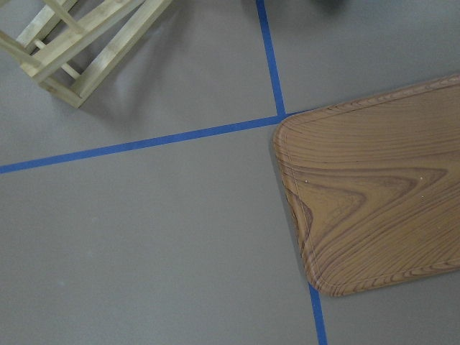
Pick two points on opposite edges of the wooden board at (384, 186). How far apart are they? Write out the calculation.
Actual size ≈ 21.3 cm
Edges: (363, 99), (407, 280)
Size in the image = √((407 - 363)² + (280 - 99)²) = 186 px
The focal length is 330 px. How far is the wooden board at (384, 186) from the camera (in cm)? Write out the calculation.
Distance from the camera = focal length · actual size / size in the image = 330 · 21.3 / 186 = 37.8 cm
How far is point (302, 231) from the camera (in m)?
0.388
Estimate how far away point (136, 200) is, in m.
0.419
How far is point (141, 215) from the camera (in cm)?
41.7
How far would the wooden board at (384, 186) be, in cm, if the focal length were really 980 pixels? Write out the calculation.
Distance from the camera = focal length · actual size / size in the image = 980 · 21.3 / 186 = 112.2 cm
